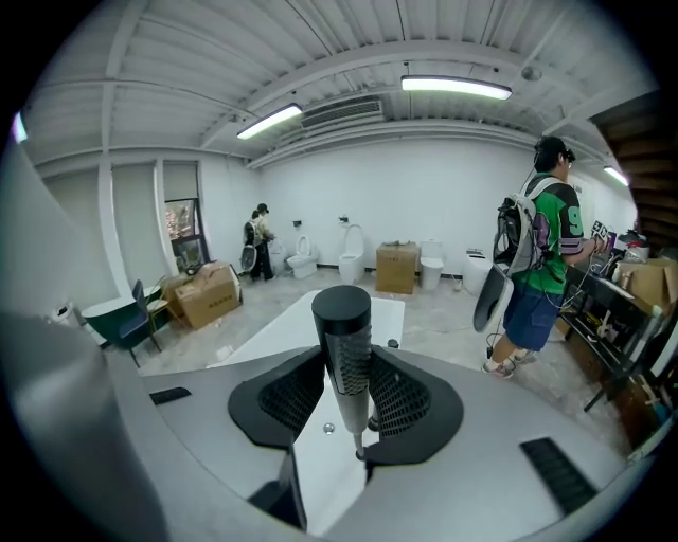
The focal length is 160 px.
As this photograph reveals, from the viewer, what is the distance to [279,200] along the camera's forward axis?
3.520m

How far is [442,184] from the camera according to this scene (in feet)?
7.563

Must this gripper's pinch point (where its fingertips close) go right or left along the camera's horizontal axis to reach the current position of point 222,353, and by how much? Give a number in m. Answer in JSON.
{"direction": "left", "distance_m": 1.293}

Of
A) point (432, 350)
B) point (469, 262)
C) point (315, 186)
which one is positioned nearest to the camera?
point (432, 350)

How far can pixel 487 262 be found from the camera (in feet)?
6.867

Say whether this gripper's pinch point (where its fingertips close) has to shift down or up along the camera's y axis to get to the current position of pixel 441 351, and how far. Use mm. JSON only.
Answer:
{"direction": "down", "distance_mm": 699}

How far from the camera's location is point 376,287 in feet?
8.135

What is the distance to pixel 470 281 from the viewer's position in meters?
2.193

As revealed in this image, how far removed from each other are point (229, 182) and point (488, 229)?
205.96 inches

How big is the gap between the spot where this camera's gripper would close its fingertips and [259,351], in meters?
0.829

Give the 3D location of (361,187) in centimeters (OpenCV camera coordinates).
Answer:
(26.4, -153.5, 280.1)

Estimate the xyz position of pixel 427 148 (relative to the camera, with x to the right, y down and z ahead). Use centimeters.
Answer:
(136.2, -207.4, 218.7)

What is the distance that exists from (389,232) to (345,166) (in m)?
1.521

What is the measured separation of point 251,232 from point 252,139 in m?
1.962

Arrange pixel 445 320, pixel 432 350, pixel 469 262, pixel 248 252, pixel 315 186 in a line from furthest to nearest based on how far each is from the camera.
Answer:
pixel 315 186 → pixel 248 252 → pixel 469 262 → pixel 445 320 → pixel 432 350

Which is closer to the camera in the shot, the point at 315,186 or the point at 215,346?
the point at 215,346

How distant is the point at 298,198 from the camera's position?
333.0 centimetres

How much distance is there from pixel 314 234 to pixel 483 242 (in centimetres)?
336.8

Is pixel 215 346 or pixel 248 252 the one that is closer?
pixel 215 346

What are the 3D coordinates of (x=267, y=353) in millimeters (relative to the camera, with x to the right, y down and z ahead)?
(-400, 416, 699)

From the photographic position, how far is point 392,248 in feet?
7.952

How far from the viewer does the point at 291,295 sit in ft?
8.220

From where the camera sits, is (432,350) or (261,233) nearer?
(432,350)

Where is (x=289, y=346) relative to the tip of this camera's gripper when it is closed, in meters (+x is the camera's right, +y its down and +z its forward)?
(-0.289, 0.340, 0.640)

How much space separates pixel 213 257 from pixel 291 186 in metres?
2.301

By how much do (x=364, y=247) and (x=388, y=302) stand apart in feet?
7.095

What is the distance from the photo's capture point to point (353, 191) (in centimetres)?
287.7
